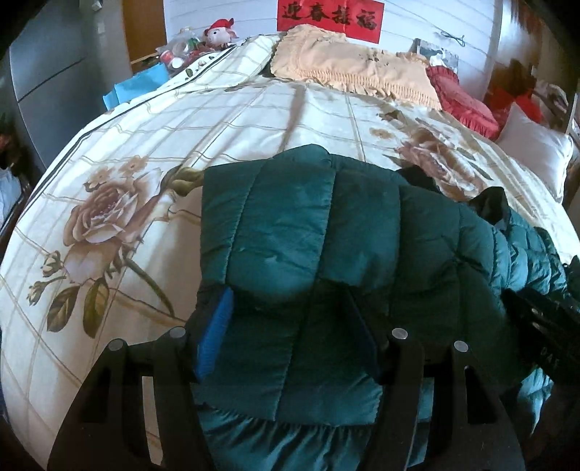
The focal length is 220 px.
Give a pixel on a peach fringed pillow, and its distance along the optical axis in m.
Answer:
(348, 65), 0.602 m

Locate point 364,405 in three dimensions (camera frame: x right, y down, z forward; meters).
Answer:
(0.037, 0.081, 0.080)

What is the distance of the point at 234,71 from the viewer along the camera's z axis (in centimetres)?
59.6

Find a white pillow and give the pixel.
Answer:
(537,149)

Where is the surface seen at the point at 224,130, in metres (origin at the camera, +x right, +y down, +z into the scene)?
(-0.096, -0.164, 0.308)

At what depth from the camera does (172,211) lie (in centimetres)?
20.2

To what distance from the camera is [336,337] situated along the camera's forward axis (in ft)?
0.326

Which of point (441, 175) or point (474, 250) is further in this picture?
point (441, 175)

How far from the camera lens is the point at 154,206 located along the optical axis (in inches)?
8.32

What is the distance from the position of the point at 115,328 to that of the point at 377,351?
0.184 metres

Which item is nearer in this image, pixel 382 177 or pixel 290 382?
pixel 290 382

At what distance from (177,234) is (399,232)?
0.179 m

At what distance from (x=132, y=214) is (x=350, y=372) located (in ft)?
0.817

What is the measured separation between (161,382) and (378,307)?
102 millimetres

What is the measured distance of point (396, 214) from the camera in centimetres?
12.5

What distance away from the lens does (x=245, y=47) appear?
2.013 feet

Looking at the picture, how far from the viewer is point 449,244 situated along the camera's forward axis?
11.4 cm

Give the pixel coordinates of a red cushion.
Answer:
(460, 98)

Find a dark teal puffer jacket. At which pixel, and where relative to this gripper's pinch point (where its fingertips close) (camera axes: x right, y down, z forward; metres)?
(363, 225), offset (0.043, -0.042, -0.010)

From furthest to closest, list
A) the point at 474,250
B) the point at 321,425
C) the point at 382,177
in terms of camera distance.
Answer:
the point at 382,177 → the point at 474,250 → the point at 321,425

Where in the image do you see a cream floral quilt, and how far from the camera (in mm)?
(145, 152), 283 mm

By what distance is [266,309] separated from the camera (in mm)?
108
